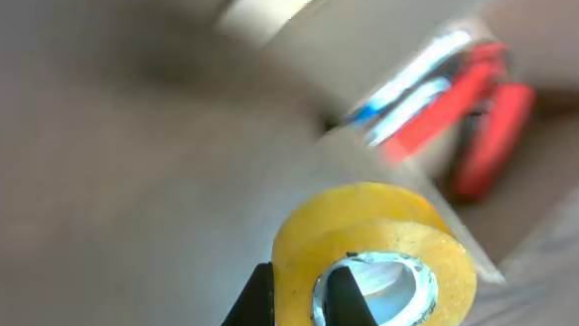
- How far does point (510, 276) lie from the point of view of this shot? Answer in centimetres. No need to be exact. Tell me briefly.
- Maybe 31 centimeters.
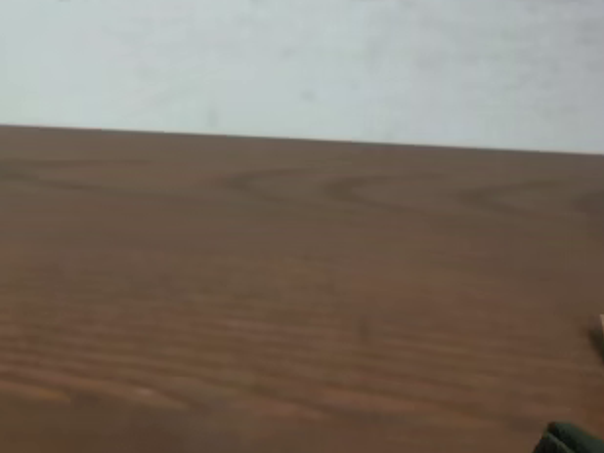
- How far does point (282, 104) lie from the point of view of this shot? Answer in centimetres. No need to be exact. Tell me briefly.
- Maybe 58 centimeters.
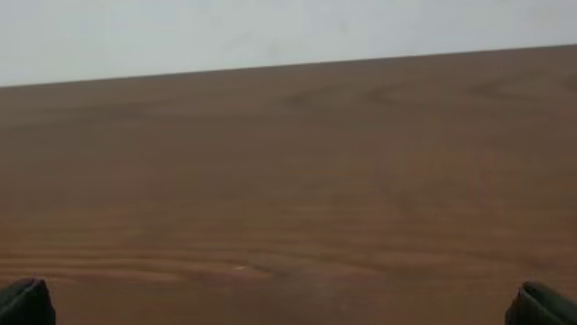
- How far does point (322, 286) lie from the point of view of this shot? Answer in centimetres. No need to be exact. Tell me briefly.
- Maybe 32 centimeters.
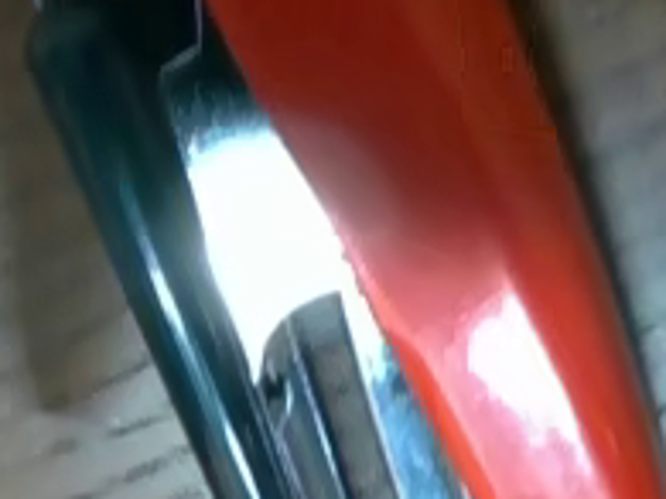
- How far does point (179, 357) lie from the point of view of this shot? Answer in centimetres. No need to be exact. Tell me briefly.
- Maybe 8 centimeters.
